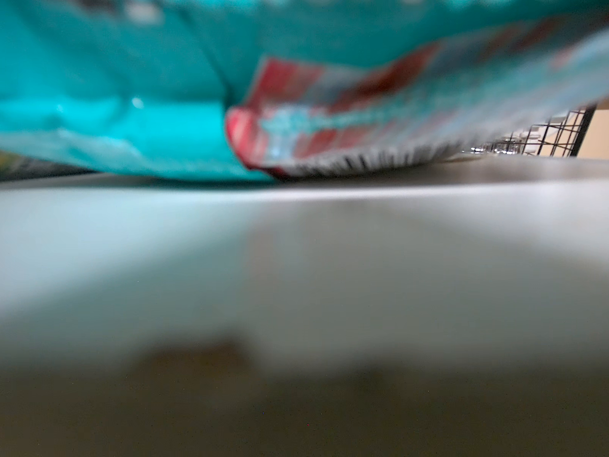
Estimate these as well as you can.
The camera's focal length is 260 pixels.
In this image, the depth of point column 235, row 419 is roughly 4.9 cm.
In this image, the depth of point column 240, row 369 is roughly 5.5 cm.
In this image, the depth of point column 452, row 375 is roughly 5.0 cm.
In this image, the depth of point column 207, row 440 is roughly 4.9 cm.
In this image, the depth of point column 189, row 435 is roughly 5.0 cm.
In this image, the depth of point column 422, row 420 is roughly 4.6 cm.
